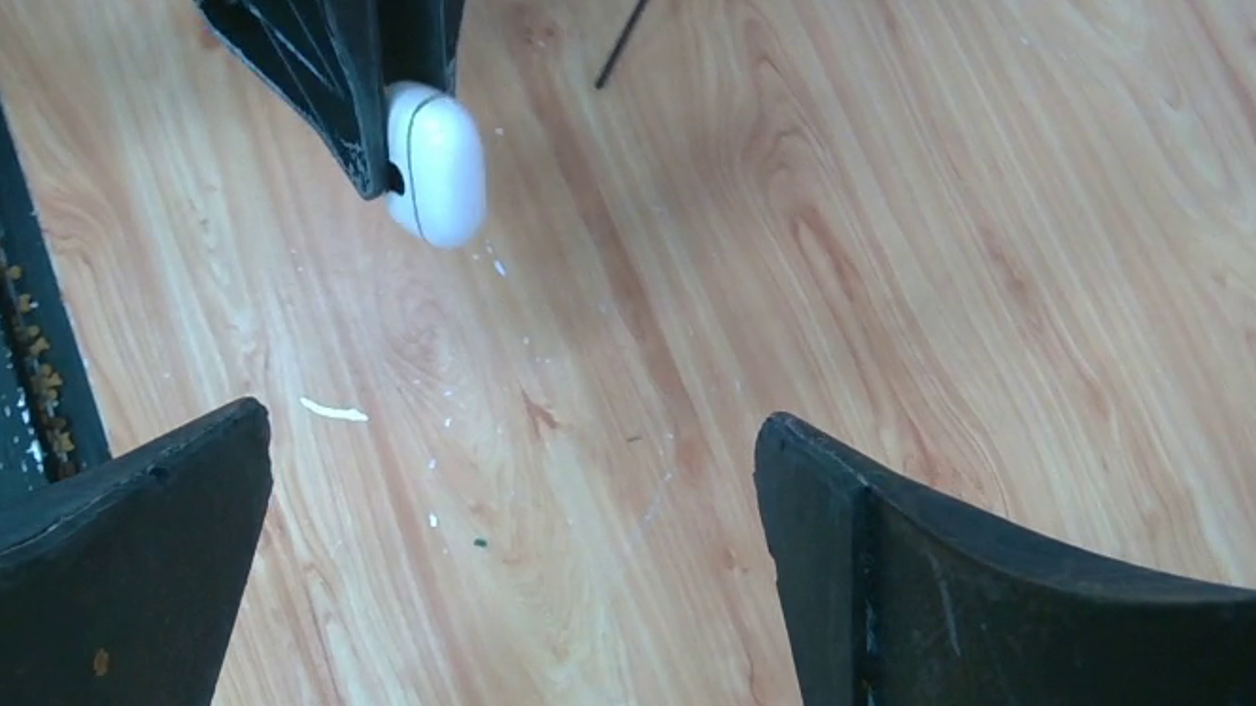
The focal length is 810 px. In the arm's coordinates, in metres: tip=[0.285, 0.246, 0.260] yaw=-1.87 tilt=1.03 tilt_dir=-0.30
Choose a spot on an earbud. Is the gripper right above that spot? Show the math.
Earbud: at (431, 134)
Where the gripper would land: (535, 440)
Offset right in the image ~ -0.029 m
Offset up in the image ~ 0.090 m
Image right, in the arm's axes = (cos(yaw), sin(yaw)) = (cos(-1.87), sin(-1.87)) = (-0.295, -0.956)
Image up, in the arm's axes = (-sin(yaw), cos(yaw)) = (0.956, -0.295)
Move = offset right * image right + offset up * image up = -0.029 * (-0.295, -0.956) + 0.090 * (0.956, -0.295) = (0.095, 0.001) m
New position = tip + move = (0.285, 0.246) + (0.095, 0.001) = (0.380, 0.247) m
Length of the move = sqrt(0.095**2 + 0.001**2) = 0.095 m
Lined up (within 0.02 m)? 0.095 >= 0.02, so no
